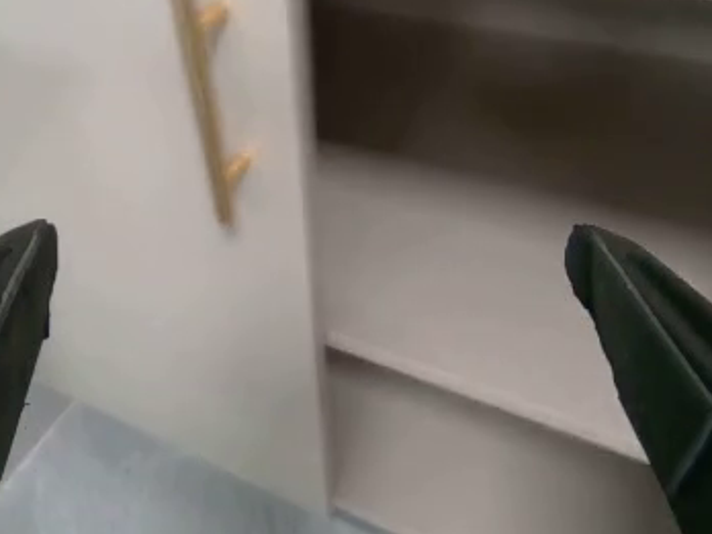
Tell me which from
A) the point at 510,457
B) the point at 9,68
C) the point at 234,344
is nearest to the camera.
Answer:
the point at 9,68

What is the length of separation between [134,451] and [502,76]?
66.8 centimetres

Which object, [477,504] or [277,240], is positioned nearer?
[277,240]

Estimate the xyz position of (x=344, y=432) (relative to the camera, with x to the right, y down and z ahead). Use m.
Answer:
(-0.015, 0.182, 0.746)

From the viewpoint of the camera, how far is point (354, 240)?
57.7cm

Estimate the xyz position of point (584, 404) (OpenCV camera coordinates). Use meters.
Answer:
(0.148, 0.091, 0.470)

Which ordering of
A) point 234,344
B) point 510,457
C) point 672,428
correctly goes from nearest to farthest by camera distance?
point 672,428 < point 234,344 < point 510,457

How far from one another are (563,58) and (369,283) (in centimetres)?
40.9

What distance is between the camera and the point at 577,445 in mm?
735

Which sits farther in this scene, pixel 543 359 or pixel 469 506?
pixel 469 506

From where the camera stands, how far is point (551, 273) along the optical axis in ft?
1.810

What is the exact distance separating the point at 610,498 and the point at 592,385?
278 mm

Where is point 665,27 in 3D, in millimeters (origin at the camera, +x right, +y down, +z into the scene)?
(335, -263, 782)

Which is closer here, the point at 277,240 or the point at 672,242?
the point at 277,240

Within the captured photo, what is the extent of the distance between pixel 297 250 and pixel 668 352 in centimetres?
33.4

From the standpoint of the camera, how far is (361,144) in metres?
0.664

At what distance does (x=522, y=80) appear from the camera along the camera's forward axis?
75.1 cm

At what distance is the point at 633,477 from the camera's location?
0.713m

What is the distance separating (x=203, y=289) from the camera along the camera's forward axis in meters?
0.507

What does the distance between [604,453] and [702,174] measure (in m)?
0.292

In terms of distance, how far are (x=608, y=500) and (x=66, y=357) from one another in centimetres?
59.4

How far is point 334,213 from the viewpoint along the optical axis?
23.56 inches

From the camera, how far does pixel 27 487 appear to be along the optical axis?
2.812 feet
